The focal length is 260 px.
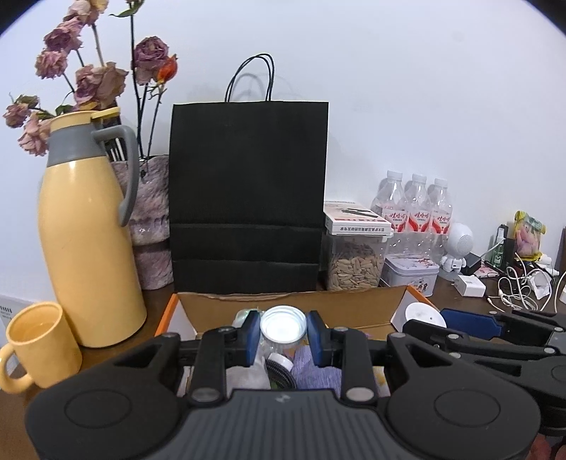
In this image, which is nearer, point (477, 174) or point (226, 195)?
point (226, 195)

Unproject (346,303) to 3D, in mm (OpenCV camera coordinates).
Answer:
(86, 66, 348)

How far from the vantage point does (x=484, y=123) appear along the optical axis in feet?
1.52

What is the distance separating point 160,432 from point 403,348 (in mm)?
81

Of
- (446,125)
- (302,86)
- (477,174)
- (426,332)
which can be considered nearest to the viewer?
(426,332)

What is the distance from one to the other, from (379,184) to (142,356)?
0.54 metres

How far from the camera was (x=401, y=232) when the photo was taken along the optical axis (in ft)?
1.63

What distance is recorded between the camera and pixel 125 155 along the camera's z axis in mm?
354

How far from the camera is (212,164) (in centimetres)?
38.1

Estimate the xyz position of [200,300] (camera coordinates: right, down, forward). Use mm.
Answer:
(-106, 56, 317)

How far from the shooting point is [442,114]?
1.500ft

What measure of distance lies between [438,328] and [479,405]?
101mm

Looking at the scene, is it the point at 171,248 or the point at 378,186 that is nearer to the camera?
the point at 171,248

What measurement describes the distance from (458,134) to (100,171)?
0.70 m

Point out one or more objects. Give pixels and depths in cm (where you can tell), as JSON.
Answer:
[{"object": "black paper bag", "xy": [247, 198], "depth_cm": 40.2}, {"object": "purple cloth", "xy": [315, 368]}, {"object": "white lid", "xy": [283, 323], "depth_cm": 15.0}]

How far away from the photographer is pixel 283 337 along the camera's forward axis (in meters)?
0.14

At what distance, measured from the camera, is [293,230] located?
1.368 feet

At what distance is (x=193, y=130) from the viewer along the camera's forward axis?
361 mm
